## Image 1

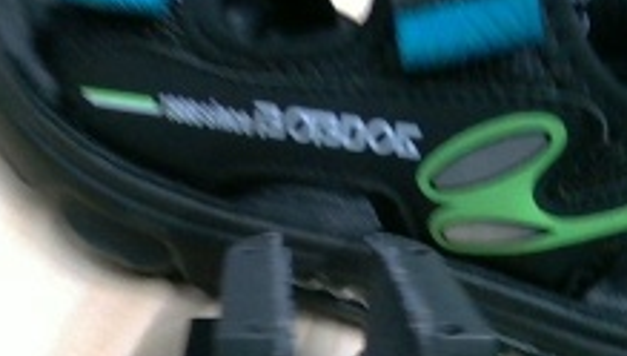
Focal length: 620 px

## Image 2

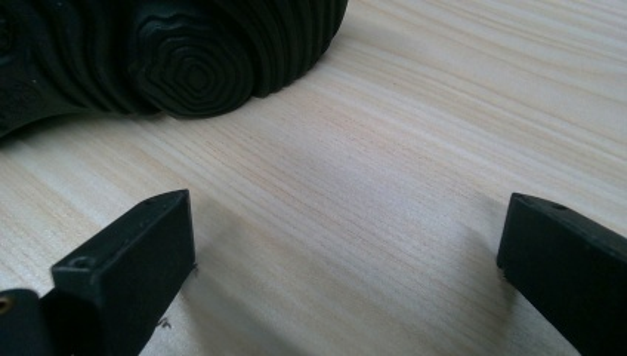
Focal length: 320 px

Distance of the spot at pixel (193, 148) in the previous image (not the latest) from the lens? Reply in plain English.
The estimated depth of the spot at pixel (193, 148) in the previous image (not the latest) from the camera is 0.119 m.
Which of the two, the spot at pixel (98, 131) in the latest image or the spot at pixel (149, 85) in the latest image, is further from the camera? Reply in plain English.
Comparing the spot at pixel (149, 85) in the latest image and the spot at pixel (98, 131) in the latest image, the more distant object is the spot at pixel (98, 131) in the latest image.
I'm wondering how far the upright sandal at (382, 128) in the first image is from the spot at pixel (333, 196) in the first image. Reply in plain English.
Measured point to point, the spot at pixel (333, 196) in the first image and the upright sandal at (382, 128) in the first image are 0.016 m apart.
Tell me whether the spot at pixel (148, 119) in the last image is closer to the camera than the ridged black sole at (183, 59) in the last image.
no
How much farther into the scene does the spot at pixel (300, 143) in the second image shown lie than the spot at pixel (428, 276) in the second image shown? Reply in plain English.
The depth gap between the spot at pixel (428, 276) in the second image shown and the farther spot at pixel (300, 143) in the second image shown is 0.021 m.
